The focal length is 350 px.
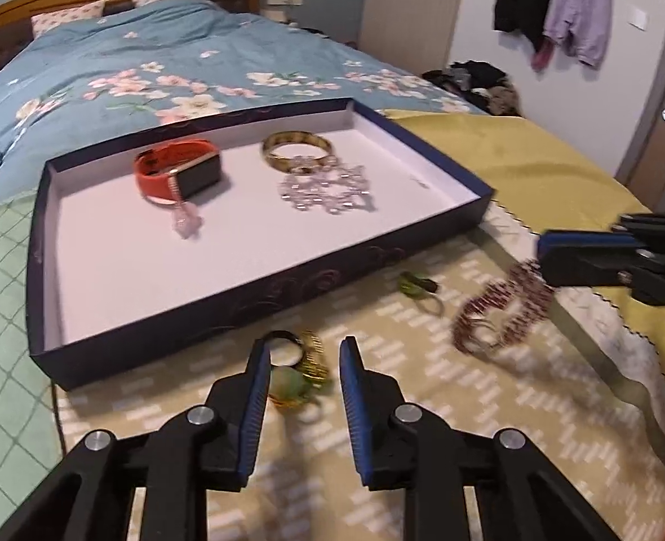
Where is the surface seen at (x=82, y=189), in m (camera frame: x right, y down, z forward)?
(-0.199, -0.065, 0.220)

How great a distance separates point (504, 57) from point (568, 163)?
1.532 m

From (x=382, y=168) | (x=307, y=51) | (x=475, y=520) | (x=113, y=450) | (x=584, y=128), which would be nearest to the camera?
(x=113, y=450)

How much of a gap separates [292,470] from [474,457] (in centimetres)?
8.0

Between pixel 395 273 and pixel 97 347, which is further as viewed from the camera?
pixel 395 273

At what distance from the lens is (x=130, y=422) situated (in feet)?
0.395

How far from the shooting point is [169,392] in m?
0.134

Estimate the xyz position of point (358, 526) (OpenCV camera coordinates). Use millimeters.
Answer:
(12, 100, 108)

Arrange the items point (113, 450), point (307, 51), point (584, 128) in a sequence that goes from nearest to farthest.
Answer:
1. point (113, 450)
2. point (307, 51)
3. point (584, 128)

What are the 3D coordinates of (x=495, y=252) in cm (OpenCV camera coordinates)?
(12.1, -1.3, 23.7)

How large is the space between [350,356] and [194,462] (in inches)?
2.40

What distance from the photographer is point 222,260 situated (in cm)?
19.2

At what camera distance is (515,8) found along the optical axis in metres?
1.108

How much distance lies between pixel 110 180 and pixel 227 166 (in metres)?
0.099

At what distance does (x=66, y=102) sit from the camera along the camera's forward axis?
438mm

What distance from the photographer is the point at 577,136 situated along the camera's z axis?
4.109 ft

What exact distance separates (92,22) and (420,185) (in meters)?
1.945

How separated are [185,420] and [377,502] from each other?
0.291 ft

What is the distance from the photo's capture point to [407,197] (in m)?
0.265

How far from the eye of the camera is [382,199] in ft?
0.846

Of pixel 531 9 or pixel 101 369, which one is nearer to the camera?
pixel 101 369

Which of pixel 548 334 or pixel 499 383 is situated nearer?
pixel 499 383

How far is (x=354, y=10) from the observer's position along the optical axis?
211.2 cm
